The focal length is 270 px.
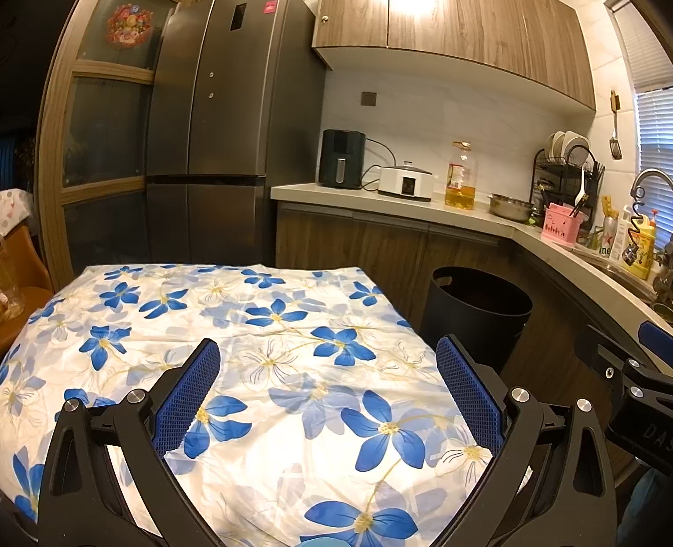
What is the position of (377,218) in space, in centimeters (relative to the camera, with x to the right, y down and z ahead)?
(15.7, -20.9, 99.9)

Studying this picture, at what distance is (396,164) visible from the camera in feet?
4.622

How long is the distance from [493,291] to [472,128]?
1.175 meters

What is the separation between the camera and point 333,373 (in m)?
0.326

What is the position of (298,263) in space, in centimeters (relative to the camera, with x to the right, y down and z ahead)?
(-16.5, -4.3, 114.4)

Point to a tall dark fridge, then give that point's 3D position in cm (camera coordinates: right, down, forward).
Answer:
(226, 131), at (-42.2, -54.7, 87.0)

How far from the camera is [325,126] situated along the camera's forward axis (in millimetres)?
1418

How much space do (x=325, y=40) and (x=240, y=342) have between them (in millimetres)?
1358

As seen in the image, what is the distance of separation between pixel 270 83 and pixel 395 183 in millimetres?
693

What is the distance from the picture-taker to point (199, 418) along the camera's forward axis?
22.5cm

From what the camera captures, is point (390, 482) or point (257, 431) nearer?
point (390, 482)

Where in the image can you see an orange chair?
(28,261)

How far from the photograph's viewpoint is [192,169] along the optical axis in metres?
0.958

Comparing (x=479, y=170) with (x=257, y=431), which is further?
(x=479, y=170)

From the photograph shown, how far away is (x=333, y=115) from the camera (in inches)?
54.69

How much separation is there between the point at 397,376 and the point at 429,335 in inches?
6.92

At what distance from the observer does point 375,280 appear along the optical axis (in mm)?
1079

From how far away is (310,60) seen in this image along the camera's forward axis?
1.031 meters

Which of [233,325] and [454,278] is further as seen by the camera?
[454,278]
